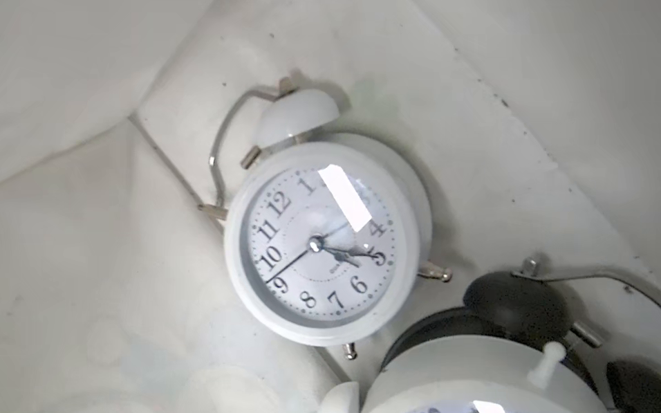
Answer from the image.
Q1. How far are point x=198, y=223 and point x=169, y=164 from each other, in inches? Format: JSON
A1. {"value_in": 1.3}

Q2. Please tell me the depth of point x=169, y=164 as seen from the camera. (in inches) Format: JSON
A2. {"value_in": 9.5}

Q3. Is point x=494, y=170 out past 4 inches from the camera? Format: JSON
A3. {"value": true}

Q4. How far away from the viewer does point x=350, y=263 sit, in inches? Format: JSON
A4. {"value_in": 8.5}

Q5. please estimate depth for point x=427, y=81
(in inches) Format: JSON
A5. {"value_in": 8.6}

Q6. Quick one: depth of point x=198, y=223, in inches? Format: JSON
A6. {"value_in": 9.4}

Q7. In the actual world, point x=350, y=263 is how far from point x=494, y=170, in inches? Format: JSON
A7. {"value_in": 2.7}

